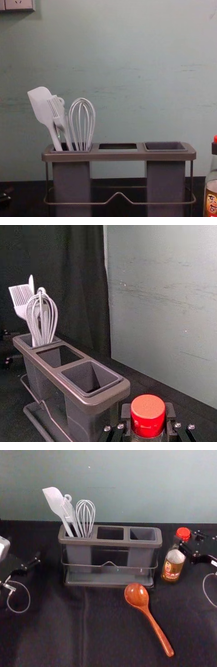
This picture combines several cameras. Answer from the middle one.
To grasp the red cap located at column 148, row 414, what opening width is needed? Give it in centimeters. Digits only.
2.5
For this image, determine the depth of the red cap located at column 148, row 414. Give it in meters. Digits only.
0.138
